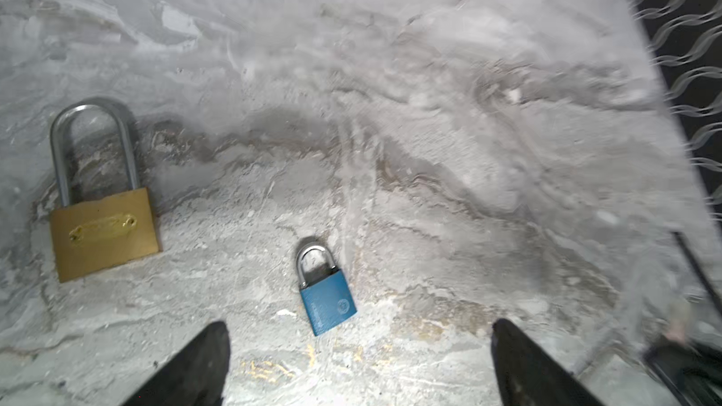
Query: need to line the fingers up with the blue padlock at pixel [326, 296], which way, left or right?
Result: left
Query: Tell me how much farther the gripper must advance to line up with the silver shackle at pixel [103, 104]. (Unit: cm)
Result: about 16.3 cm
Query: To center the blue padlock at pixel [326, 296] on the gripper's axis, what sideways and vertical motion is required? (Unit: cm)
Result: 2.6 cm left, then 10.1 cm down
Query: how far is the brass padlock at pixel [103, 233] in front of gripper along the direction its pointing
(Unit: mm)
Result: about 101 mm
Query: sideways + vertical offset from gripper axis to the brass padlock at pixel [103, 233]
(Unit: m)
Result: 0.171 m left, then 0.038 m down
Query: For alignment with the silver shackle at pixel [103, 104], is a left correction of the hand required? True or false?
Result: true
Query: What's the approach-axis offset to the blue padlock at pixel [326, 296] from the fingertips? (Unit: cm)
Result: about 10.7 cm
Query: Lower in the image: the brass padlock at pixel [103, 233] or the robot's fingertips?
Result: the robot's fingertips
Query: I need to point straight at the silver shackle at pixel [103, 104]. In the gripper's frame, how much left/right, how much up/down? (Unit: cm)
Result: 19.3 cm left, then 2.6 cm up
